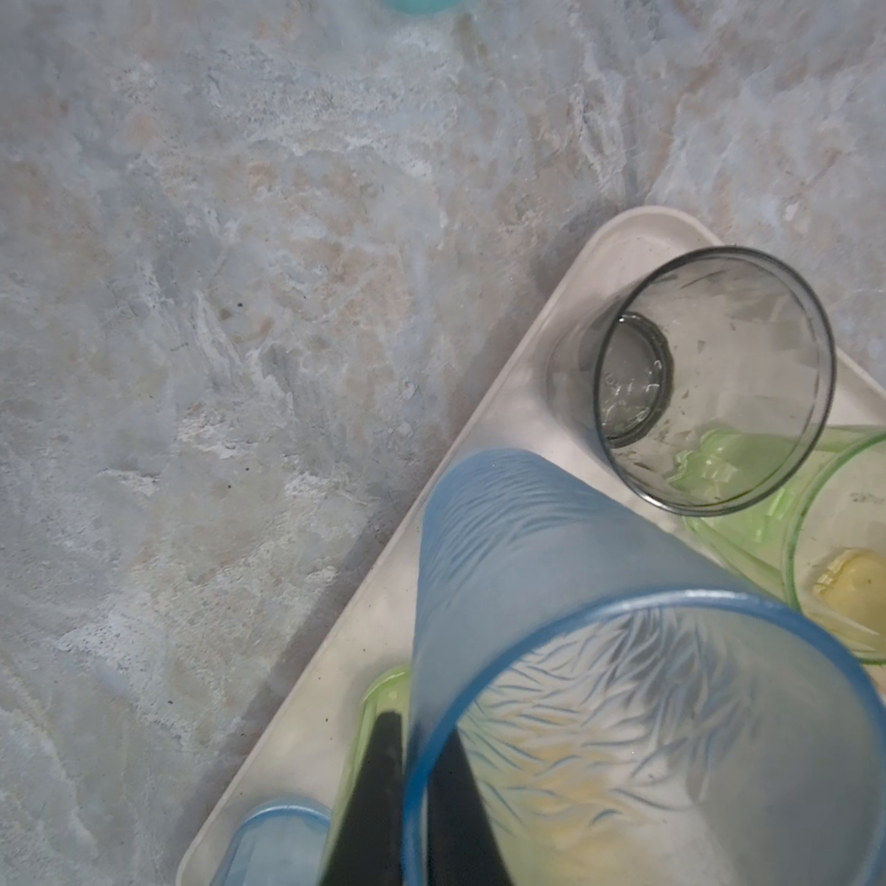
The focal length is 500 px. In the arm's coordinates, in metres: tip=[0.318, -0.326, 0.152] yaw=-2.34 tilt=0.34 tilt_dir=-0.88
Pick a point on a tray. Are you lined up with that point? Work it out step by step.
Tray: pixel (297, 754)
Where the gripper would land: (412, 526)
Gap right in the picture ≈ -0.057 m
Gap up in the picture ≈ -0.107 m
Picture right, in the arm's axes = (cos(yaw), sin(yaw)) = (cos(-2.34), sin(-2.34)) = (-0.696, -0.718)
Picture up, in the arm's axes = (-sin(yaw), cos(yaw)) = (0.718, -0.696)
Move = gap right × picture right + gap up × picture up = -0.057 × (-0.696, -0.718) + (-0.107) × (0.718, -0.696) = (-0.037, 0.115) m
Target = tip + move = (0.318, -0.326) + (-0.037, 0.115) = (0.281, -0.211) m
Distance to move = √((-0.037)² + 0.115²) = 0.121 m
Lined up (within 0.02 m)? 0.121 ≥ 0.02, so no
